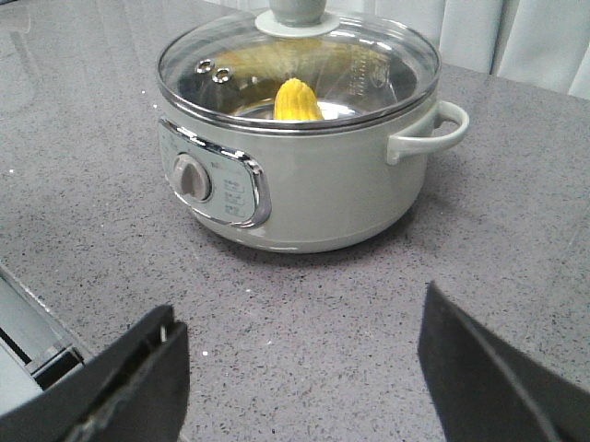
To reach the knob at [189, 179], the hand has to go left.
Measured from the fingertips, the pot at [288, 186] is 0.219m away.
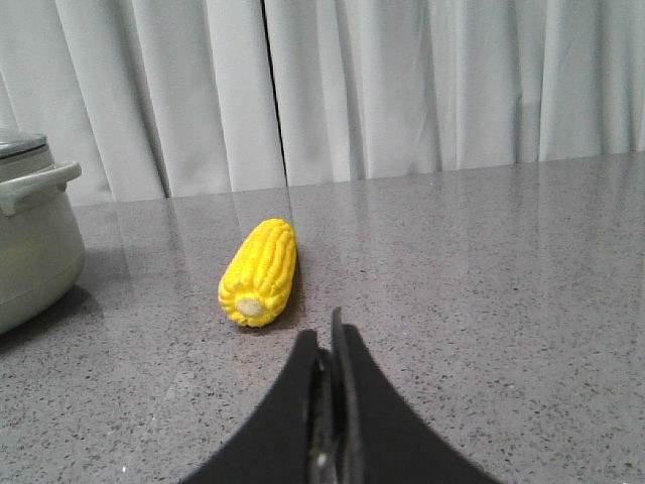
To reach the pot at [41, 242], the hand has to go left.
